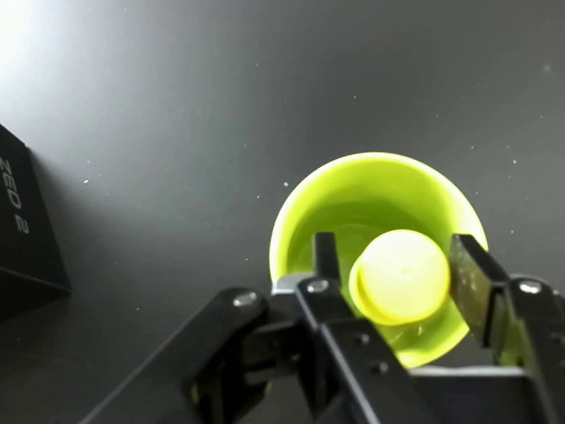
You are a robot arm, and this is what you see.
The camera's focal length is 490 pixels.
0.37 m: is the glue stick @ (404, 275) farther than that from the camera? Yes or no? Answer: no
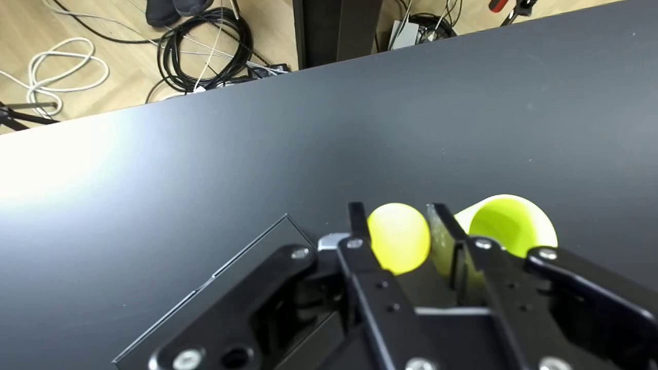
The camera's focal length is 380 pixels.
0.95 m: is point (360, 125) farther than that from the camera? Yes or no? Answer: no
